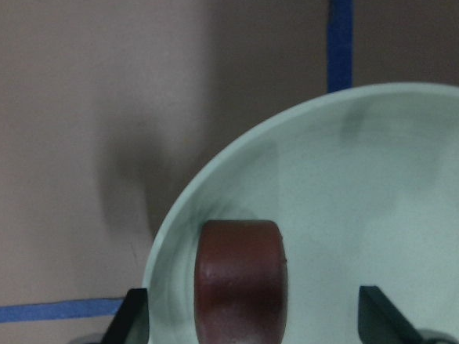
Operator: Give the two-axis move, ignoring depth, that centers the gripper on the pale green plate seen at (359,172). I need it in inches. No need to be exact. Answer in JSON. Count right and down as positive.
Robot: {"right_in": 2, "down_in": -2}
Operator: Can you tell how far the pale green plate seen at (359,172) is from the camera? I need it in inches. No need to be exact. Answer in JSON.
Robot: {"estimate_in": 6}
